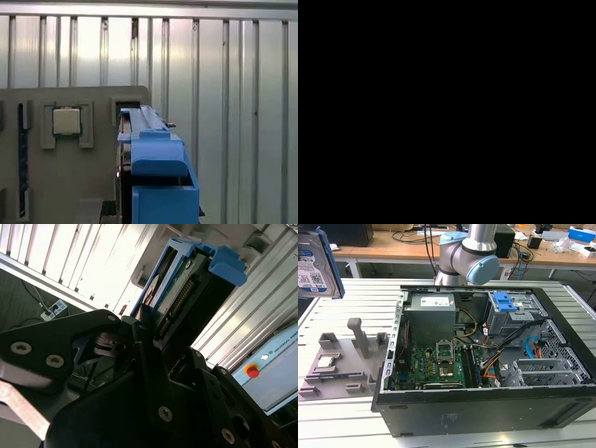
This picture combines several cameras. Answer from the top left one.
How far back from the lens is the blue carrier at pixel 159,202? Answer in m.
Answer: About 0.110 metres.
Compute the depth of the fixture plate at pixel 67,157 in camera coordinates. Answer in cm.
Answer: Roughly 43.7 centimetres.
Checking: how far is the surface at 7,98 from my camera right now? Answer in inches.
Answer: 16.7 inches or so.
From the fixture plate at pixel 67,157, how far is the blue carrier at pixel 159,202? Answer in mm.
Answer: That's roughly 345 millimetres.
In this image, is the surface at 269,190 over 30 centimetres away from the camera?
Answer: yes
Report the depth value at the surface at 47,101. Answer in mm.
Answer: Close to 428 millimetres.
